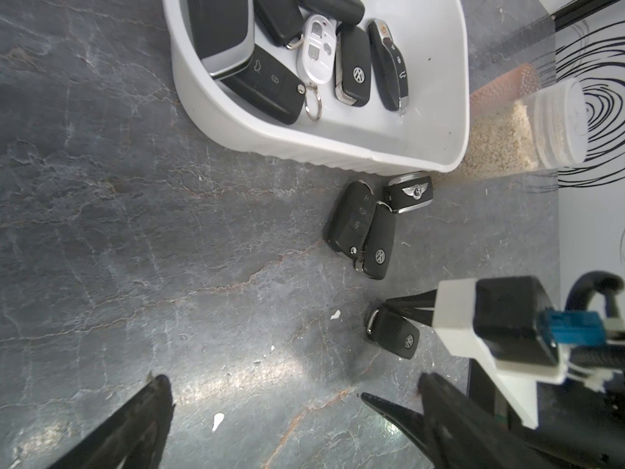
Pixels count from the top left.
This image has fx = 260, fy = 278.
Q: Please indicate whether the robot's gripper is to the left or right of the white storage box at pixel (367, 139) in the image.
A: left
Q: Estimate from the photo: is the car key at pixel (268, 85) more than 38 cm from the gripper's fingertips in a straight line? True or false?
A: False
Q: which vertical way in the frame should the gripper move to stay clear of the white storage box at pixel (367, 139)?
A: down
